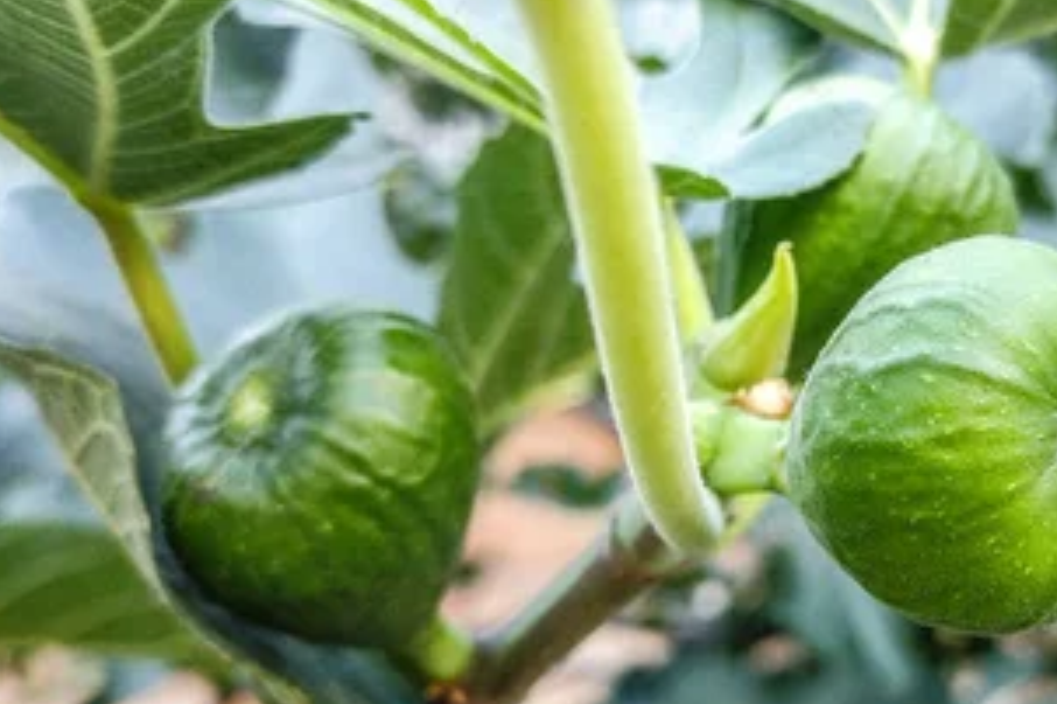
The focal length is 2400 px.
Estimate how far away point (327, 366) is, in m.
0.265
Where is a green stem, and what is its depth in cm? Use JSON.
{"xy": [617, 229], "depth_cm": 19.3}
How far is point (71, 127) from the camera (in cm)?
27.4
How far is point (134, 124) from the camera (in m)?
0.272
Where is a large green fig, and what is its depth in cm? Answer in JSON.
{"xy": [985, 439], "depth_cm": 21.9}
